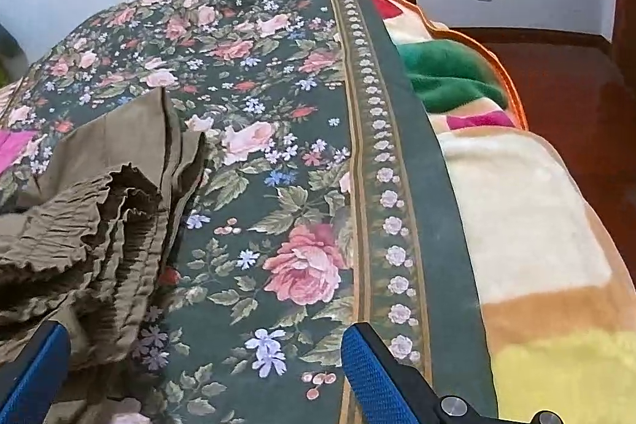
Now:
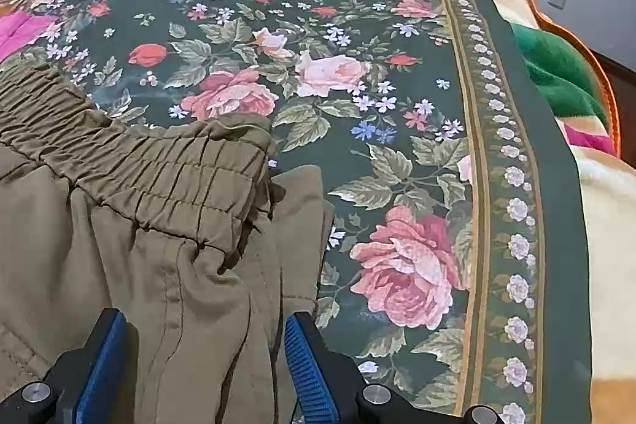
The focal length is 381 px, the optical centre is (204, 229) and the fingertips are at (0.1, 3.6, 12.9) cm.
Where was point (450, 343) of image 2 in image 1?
[342, 307]
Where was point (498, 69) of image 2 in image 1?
[382, 92]
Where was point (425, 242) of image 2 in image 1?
[315, 244]
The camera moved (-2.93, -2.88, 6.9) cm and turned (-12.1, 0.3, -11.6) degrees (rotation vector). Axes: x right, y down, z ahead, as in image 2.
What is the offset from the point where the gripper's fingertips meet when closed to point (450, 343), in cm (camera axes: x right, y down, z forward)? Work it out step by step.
In image 1: (342, 307)
Lens distortion: too large to triangulate
Depth by eye ≈ 11.4 cm
Right of the camera ≈ 9.1 cm
Down from the camera ≈ 4.2 cm
From the fingertips = (right, down, depth) - fingertips = (9.1, 4.2, 11.4) - (0.1, 3.6, 12.9) = (9.0, 0.6, -1.5) cm
Between the fingers? no
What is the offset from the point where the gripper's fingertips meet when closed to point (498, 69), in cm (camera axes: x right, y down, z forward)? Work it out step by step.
In image 1: (382, 92)
Lens distortion: too large to triangulate
Depth by eye ≈ 19.0 cm
Right of the camera ≈ 20.7 cm
Down from the camera ≈ -11.4 cm
From the fingertips = (right, down, depth) - fingertips = (20.7, -11.4, 19.0) - (0.1, 3.6, 12.9) = (20.6, -15.0, 6.1) cm
Between the fingers? no
